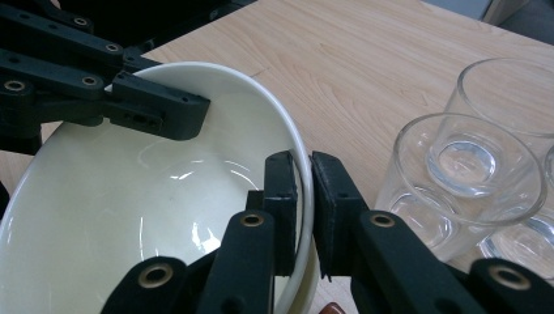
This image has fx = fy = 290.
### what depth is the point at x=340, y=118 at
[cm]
29.0

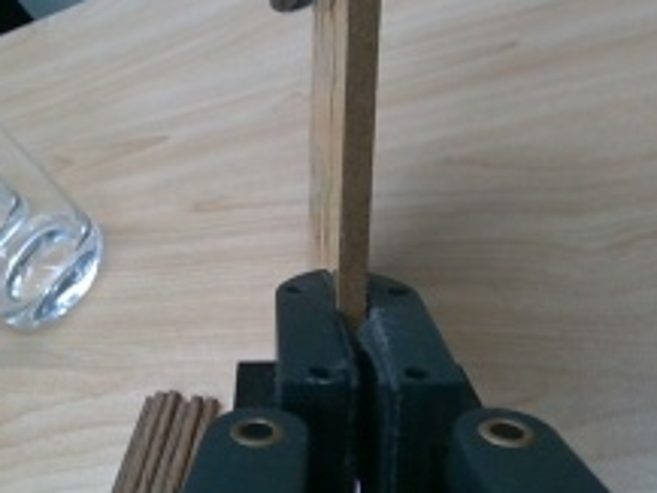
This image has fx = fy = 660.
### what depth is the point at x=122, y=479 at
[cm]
22.1

